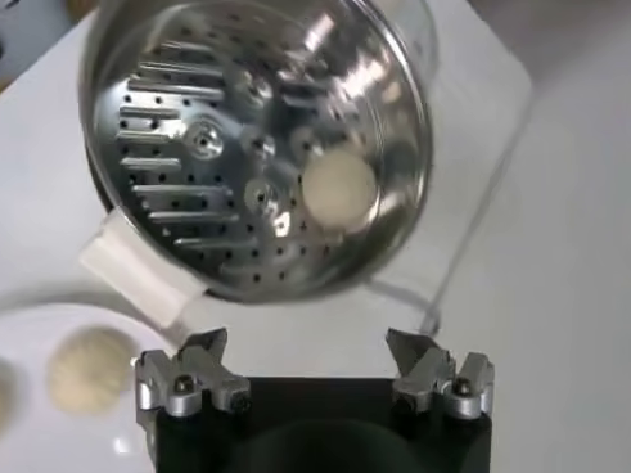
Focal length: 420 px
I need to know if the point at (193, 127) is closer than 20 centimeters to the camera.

no

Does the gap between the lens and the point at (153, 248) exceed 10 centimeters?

yes

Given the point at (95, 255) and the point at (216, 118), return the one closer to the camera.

The point at (95, 255) sits closer.

